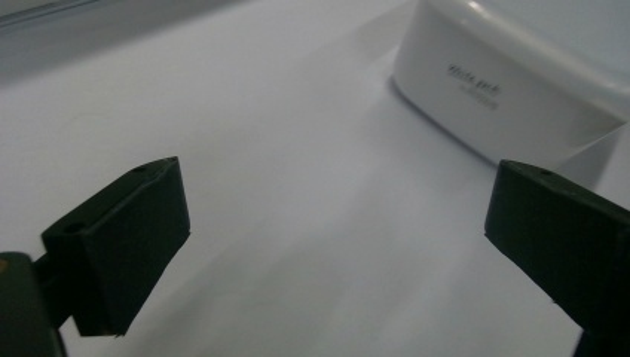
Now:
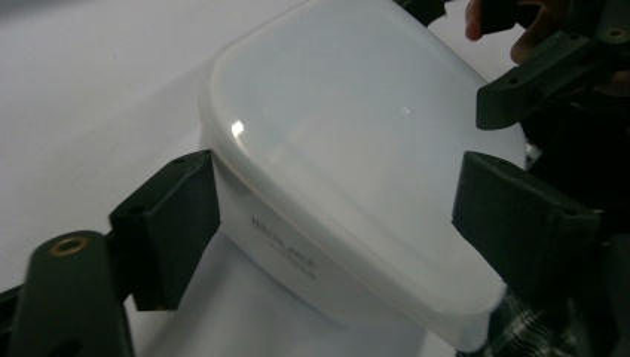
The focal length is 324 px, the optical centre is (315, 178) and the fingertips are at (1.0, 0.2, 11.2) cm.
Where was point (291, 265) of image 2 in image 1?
[475, 102]
